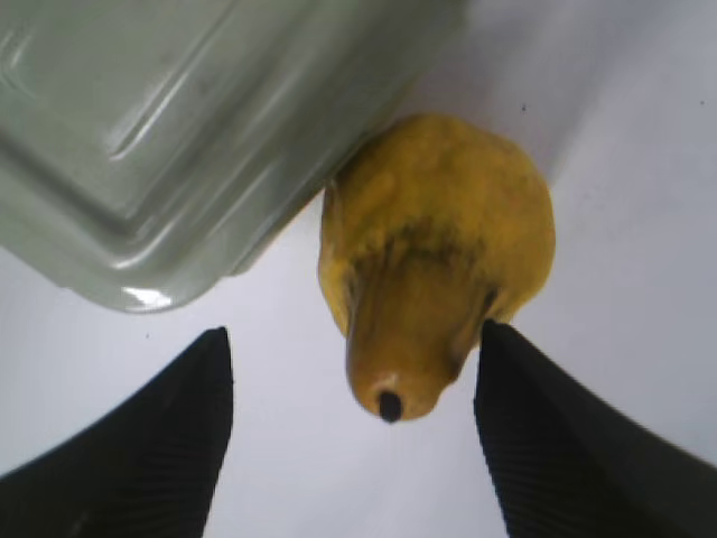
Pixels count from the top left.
Please compute the straight-line distance between the spot at (566, 75) and the point at (437, 258). Answer: around 97 mm
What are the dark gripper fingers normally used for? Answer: Grasping and picking up objects
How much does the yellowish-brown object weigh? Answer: I can't tell its weight from the photo.
Of the spot at (457, 214) and the spot at (276, 481), which sits deeper in the scene? Answer: the spot at (276, 481)
Give me the range from the camera to the point at (437, 258). Answer: around 126 mm
Work out how far the spot at (372, 298) is from the camera's viewpoint. Answer: around 123 mm
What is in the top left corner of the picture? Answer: Part of a grey-green tray or container
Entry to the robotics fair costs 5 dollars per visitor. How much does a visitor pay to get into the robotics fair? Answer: 5 dollars
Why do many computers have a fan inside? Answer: The fan moves air to keep the components from overheating.
